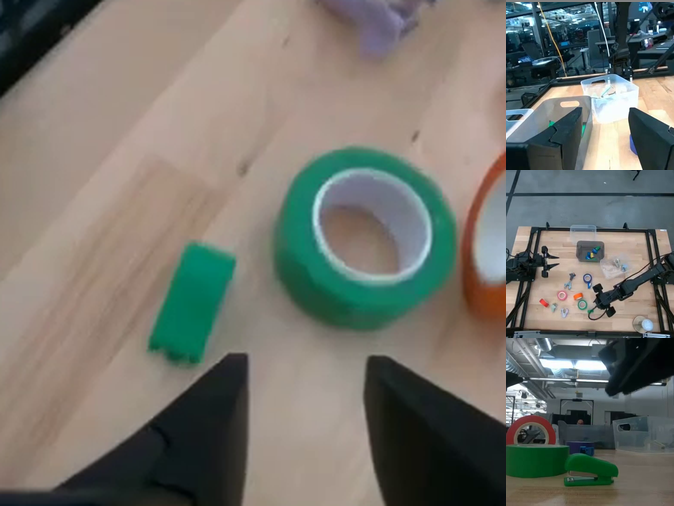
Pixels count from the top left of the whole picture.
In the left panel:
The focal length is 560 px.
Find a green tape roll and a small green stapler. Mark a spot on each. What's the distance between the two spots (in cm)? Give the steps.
Green tape roll: at (364, 234), depth ≈ 21.4 cm
Small green stapler: at (192, 303), depth ≈ 17.8 cm
Gap in the image plane ≈ 6.6 cm
Depth gap = 21.4 − 17.8 = 3.6 cm
Distance = √(gap in the image plane² + depth gap²) = √(6.6² + 3.6²) = 7.5 cm
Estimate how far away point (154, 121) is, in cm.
22.0
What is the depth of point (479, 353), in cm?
20.6
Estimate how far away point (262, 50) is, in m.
0.240
